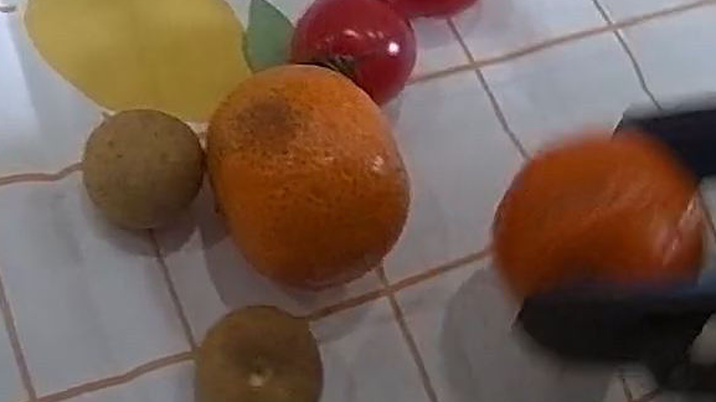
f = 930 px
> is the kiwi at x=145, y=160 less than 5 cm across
Yes
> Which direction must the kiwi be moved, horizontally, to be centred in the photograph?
right
